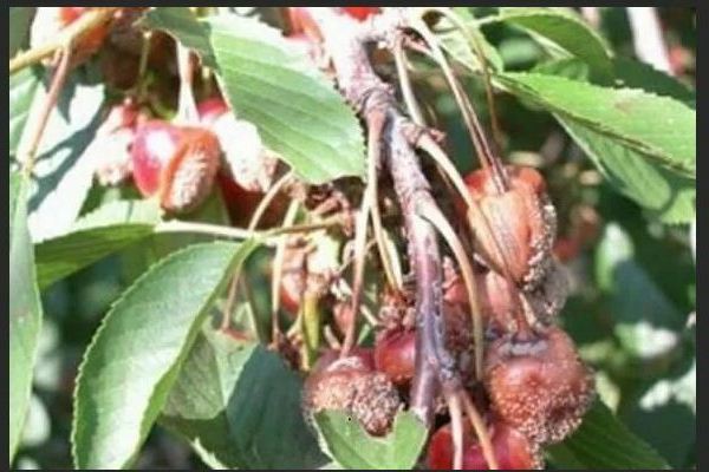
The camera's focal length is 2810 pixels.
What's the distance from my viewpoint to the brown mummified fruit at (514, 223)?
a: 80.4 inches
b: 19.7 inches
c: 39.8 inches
b
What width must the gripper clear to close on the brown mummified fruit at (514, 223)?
0.6 inches.
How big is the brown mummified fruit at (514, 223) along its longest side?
0.9 inches.
